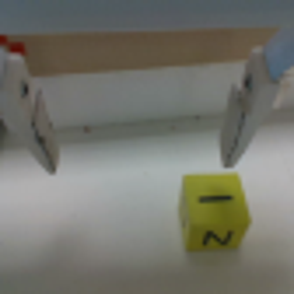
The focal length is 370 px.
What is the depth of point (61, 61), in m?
0.207
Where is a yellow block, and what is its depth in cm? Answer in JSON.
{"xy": [215, 208], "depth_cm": 20.3}
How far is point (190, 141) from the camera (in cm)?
27.2
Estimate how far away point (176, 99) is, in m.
0.266
